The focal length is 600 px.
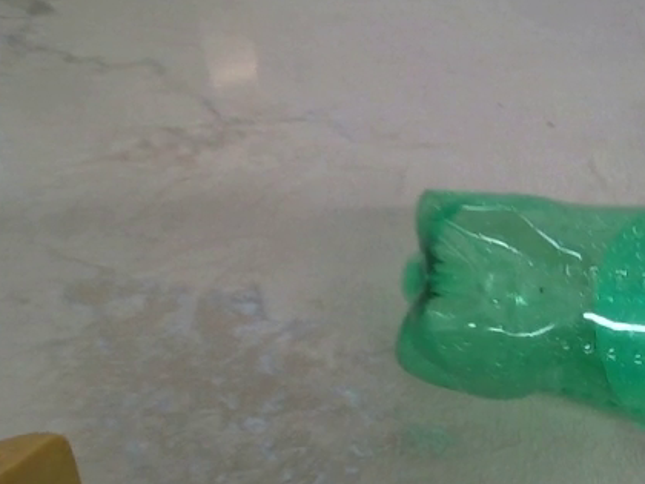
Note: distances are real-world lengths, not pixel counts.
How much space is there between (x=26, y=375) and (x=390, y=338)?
120 millimetres

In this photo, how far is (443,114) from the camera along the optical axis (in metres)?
0.276

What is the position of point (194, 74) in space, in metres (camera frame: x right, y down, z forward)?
(-0.064, -0.085, 0.306)

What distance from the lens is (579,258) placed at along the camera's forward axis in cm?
14.7

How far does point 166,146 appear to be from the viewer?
27.1cm

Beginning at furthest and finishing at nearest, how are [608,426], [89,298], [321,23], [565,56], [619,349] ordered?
[321,23] → [565,56] → [89,298] → [608,426] → [619,349]

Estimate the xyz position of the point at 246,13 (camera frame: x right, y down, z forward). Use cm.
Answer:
(-4.3, -13.0, 34.2)

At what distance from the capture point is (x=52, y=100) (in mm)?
298

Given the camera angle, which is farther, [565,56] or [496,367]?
[565,56]

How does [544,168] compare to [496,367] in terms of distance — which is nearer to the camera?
[496,367]

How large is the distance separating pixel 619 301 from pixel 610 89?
0.586 feet

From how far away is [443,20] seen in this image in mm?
328

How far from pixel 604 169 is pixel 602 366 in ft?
0.426

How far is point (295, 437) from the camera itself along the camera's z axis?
0.600 ft

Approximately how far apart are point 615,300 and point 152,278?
0.516ft

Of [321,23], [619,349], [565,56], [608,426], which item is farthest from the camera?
[321,23]

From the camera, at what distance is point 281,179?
0.254m

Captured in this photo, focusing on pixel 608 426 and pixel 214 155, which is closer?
pixel 608 426

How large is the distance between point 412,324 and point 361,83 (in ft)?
0.554

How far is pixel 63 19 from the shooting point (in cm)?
34.7

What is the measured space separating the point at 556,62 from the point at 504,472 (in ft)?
0.705

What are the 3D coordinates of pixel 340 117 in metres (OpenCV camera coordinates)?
(0.009, -0.058, 0.278)

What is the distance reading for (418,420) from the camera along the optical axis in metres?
0.183
